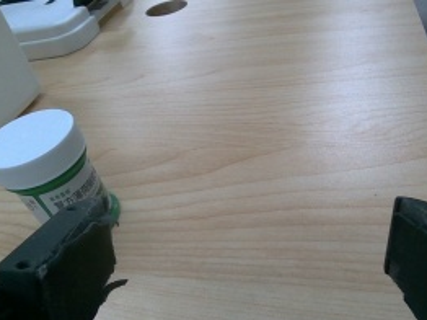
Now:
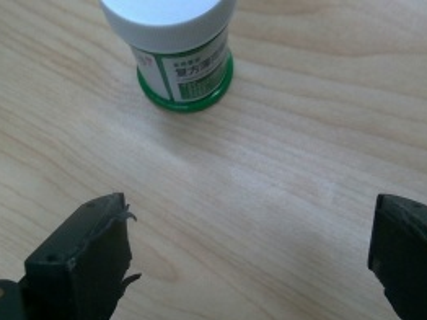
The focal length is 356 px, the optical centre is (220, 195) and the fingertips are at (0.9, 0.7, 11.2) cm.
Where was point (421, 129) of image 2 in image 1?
[273, 198]
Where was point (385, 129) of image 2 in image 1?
[245, 207]
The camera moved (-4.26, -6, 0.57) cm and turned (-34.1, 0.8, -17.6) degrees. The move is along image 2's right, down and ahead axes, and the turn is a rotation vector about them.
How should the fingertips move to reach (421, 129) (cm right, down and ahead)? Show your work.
In image 1: (273, 198)
Lens distortion: small
Without the rotation = (273, 198) rotated by (34.1, -0.8, 17.6) degrees = (310, -17)
Shift in y = -17 − 129 = -146 px
Pixels from centre = -17 − 195 = -212 px
Depth = (focal length × move down − pixels from centre × move ahead) ÷ shift = (356 × (-6) − (-212) × 0.57) ÷ (-146) = (-2136 − (-120.84)) ÷ (-146) = -2015.16 ÷ (-146) = 13.8 cm
Right of the camera = (x − centre x) × depth ÷ focal length = (421 − 220) × 13.8 ÷ 356 = 7.8 cm
Down from the camera = (y − centre y) × depth ÷ focal length = (129 − 195) × 13.8 ÷ 356 = -2.6 cm
Offset = (right, down, depth) − fingertips = (7.8, -2.6, 13.8) − (0.9, 0.7, 11.2) = (6.9, -3.3, 2.6) cm
Would the fingertips close on that exact spot? no
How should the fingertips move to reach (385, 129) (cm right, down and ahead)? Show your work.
In image 1: (245, 207)
Lens distortion: small
Without the rotation = (245, 207) rotated by (34.1, -0.8, 17.6) degrees = (275, -16)
Shift in y = -16 − 129 = -145 px
Pixels from centre = -16 − 195 = -211 px
Depth = (focal length × move down − pixels from centre × move ahead) ÷ shift = (356 × (-6) − (-211) × 0.57) ÷ (-145) = (-2136 − (-120.27)) ÷ (-145) = -2015.73 ÷ (-145) = 13.9 cm
Right of the camera = (x − centre x) × depth ÷ focal length = (385 − 220) × 13.9 ÷ 356 = 6.4 cm
Down from the camera = (y − centre y) × depth ÷ focal length = (129 − 195) × 13.9 ÷ 356 = -2.6 cm
Offset = (right, down, depth) − fingertips = (6.4, -2.6, 13.9) − (0.9, 0.7, 11.2) = (5.5, -3.3, 2.7) cm
Would the fingertips close on that exact spot? no
